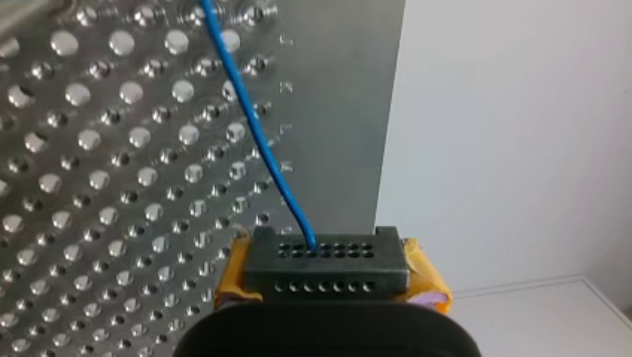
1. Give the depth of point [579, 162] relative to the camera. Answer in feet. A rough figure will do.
4 feet.
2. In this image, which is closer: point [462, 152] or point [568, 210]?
Point [462, 152].
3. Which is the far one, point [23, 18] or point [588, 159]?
Point [588, 159].
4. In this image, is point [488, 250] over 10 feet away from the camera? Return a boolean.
False
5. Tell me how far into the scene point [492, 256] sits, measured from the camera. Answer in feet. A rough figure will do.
4 feet.
